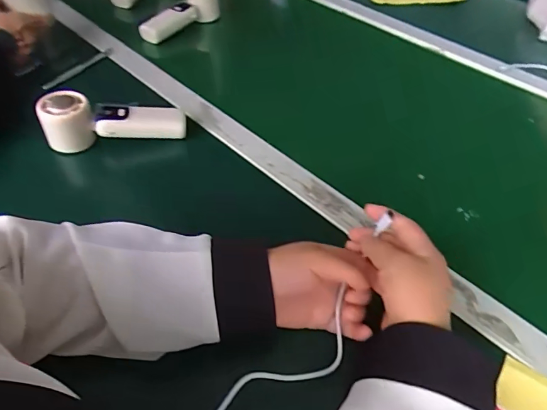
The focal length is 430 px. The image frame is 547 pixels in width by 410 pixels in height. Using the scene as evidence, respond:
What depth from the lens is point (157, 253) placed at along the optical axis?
0.355 meters

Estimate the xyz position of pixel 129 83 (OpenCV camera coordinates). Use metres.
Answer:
(-0.221, -0.187, 0.661)

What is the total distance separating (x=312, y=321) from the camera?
0.366 m

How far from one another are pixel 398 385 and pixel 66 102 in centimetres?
47.7

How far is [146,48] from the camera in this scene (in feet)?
2.482

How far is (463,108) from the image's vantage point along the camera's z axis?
3.368 ft

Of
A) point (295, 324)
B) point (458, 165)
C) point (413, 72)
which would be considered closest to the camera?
point (295, 324)

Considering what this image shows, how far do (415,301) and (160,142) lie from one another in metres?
0.370

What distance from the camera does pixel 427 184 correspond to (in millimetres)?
1333

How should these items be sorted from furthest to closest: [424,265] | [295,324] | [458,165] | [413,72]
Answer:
1. [458,165]
2. [413,72]
3. [295,324]
4. [424,265]

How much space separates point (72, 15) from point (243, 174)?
1.712 feet

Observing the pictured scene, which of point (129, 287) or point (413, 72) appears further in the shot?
point (413, 72)

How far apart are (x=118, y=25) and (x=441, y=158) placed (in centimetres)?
90.7

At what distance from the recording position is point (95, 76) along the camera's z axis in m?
0.660

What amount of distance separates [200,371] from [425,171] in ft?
3.523

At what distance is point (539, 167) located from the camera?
122.2 centimetres

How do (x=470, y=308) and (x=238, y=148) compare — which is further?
(x=238, y=148)

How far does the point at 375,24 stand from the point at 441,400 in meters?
0.756

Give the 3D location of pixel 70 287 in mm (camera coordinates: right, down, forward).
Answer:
(-158, 64, 335)

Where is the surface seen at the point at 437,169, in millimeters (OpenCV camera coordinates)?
(488, -106, 1285)

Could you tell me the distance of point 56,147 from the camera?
522mm

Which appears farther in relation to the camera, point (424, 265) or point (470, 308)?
point (470, 308)

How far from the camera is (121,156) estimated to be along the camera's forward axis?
0.552 m
